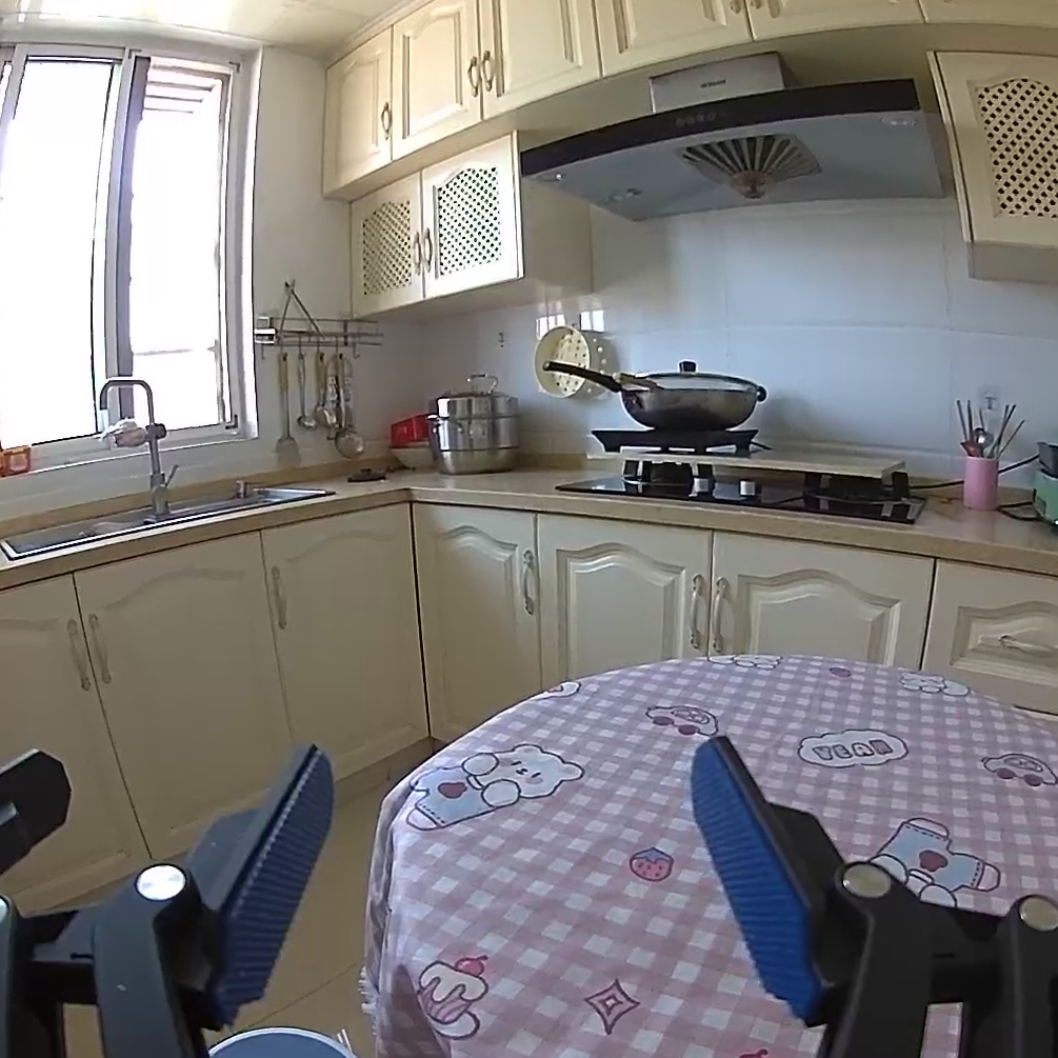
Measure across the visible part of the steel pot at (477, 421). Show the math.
Actual size ~ 26.8 cm
Edge pixels: (428, 428), (518, 420)
Size in pixels = sqrt((518 - 428)**2 + (428 - 420)**2) = 90 px
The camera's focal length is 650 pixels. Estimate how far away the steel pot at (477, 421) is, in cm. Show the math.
Depth = focal length * actual size / size in pixels = 650 * 26.8 / 90 = 193.6 cm
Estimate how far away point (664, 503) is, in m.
1.165
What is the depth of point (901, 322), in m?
1.227
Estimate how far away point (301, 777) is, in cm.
10.9
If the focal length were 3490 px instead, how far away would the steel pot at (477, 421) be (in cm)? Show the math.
Depth = focal length * actual size / size in pixels = 3490 * 26.8 / 90 = 1039.2 cm
